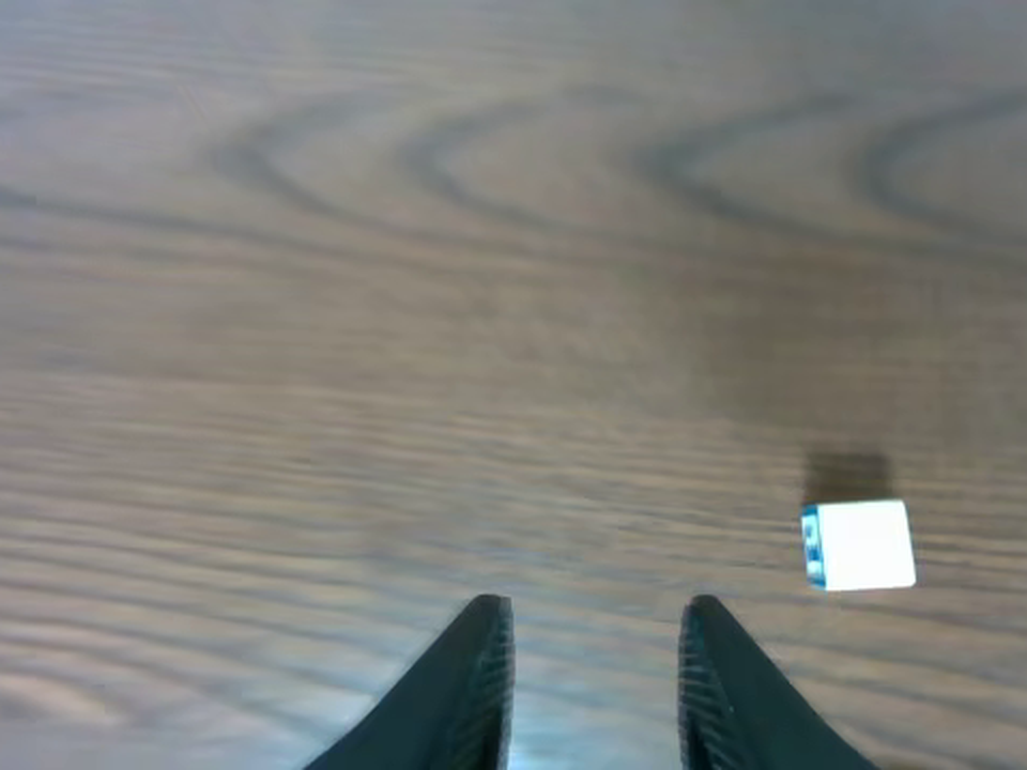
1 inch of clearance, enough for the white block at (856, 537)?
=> No.
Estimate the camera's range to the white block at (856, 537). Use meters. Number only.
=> 0.25
